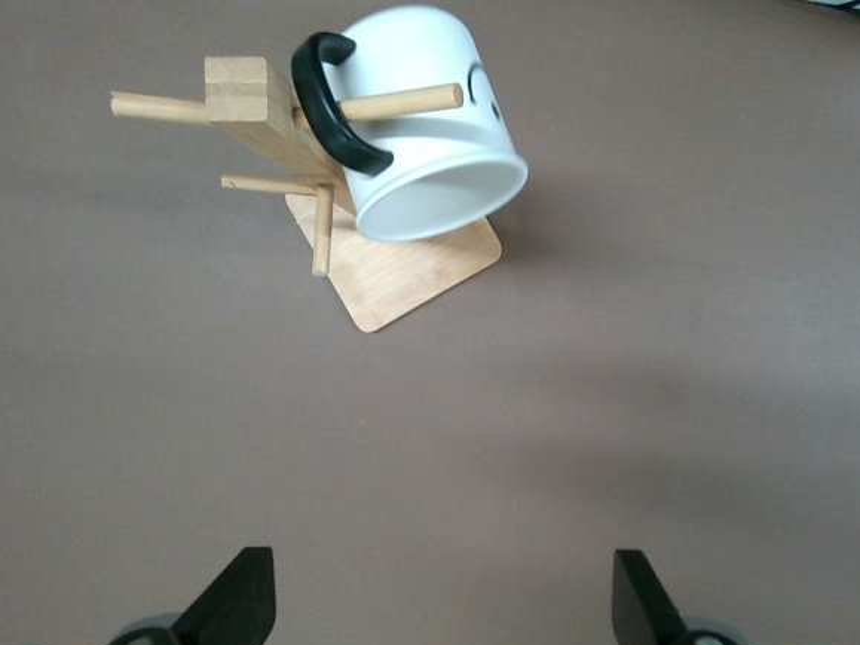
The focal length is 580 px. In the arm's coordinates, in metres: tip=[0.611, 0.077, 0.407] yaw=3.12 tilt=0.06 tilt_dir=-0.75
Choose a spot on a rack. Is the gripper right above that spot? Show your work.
Rack: pixel (260, 110)
Where the gripper would land: (490, 406)
Error right in the picture ~ -0.075 m
Error up in the picture ~ 0.160 m
Picture right, in the arm's axes = (cos(yaw), sin(yaw)) = (cos(3.12), sin(3.12)) = (-1.000, 0.022)
Picture up, in the arm's axes = (-sin(yaw), cos(yaw)) = (-0.022, -1.000)
Move = error right * picture right + error up * picture up = -0.075 * (-1.000, 0.022) + 0.160 * (-0.022, -1.000) = (0.071, -0.162) m
Goal = tip + move = (0.611, 0.077) + (0.071, -0.162) = (0.682, -0.085) m
Length of the move = sqrt(0.071**2 + (-0.162)**2) = 0.177 m
Lined up (within 0.02 m)? 0.177 >= 0.02, so no
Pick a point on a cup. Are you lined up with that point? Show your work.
Cup: pixel (430, 127)
Where the gripper would land: (490, 406)
Error right in the picture ~ -0.013 m
Error up in the picture ~ 0.164 m
Picture right, in the arm's axes = (cos(yaw), sin(yaw)) = (cos(3.12), sin(3.12)) = (-1.000, 0.022)
Picture up, in the arm's axes = (-sin(yaw), cos(yaw)) = (-0.022, -1.000)
Move = error right * picture right + error up * picture up = -0.013 * (-1.000, 0.022) + 0.164 * (-0.022, -1.000) = (0.009, -0.164) m
Goal = tip + move = (0.611, 0.077) + (0.009, -0.164) = (0.620, -0.087) m
Length of the move = sqrt(0.009**2 + (-0.164)**2) = 0.164 m
Lined up (within 0.02 m)? 0.164 >= 0.02, so no
